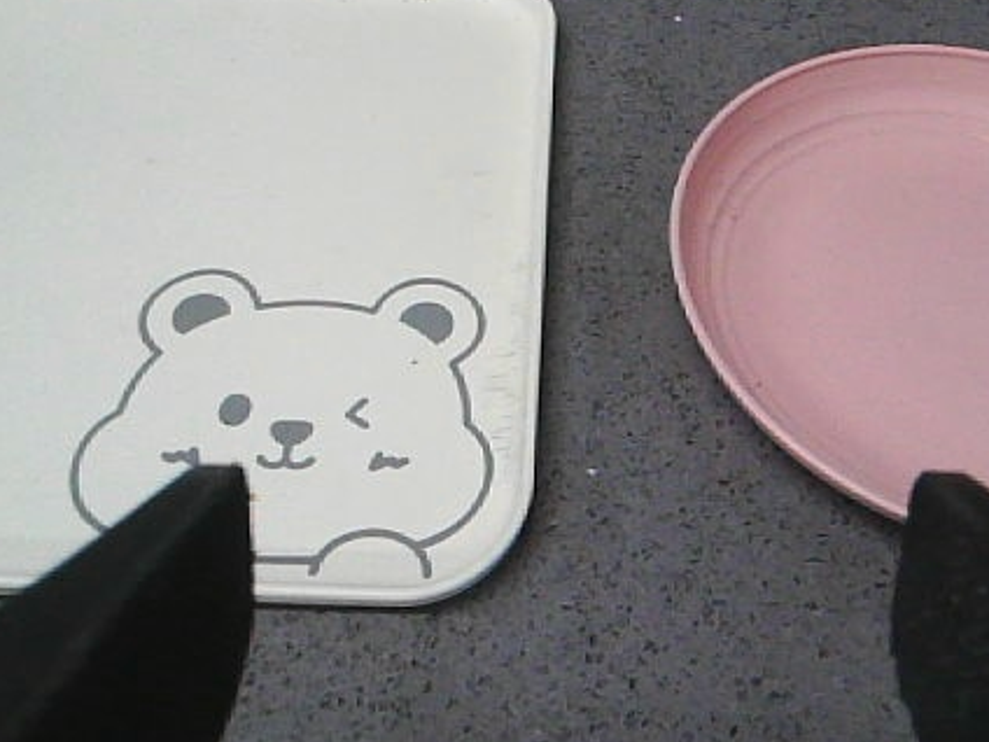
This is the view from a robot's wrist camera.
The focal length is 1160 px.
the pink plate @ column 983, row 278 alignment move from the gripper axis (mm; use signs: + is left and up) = -132, -70
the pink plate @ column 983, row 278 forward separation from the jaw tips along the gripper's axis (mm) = 250
